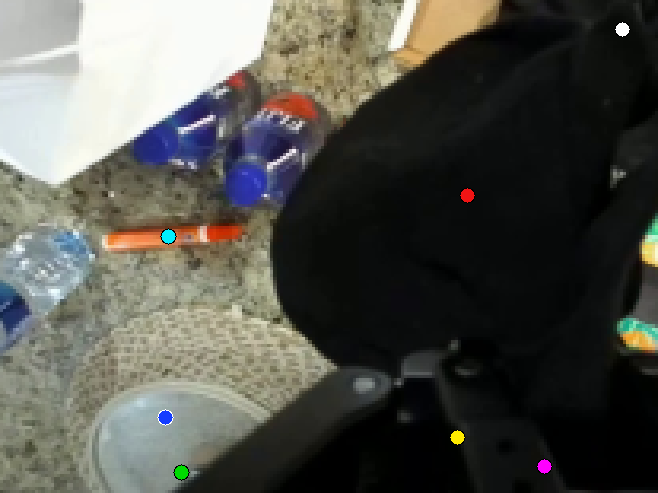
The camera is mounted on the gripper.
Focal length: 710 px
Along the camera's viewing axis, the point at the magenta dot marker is 9.1 centimeters out.
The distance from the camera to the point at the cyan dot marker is 64.5 centimeters.
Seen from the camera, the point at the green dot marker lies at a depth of 76.5 centimeters.
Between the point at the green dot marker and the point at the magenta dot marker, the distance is 73.1 centimeters.
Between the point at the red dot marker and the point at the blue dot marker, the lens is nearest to the point at the red dot marker.
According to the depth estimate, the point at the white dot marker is 13.0 centimeters from the camera.
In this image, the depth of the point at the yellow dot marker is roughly 9.8 centimeters.
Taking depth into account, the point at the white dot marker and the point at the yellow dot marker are 8.4 centimeters apart.
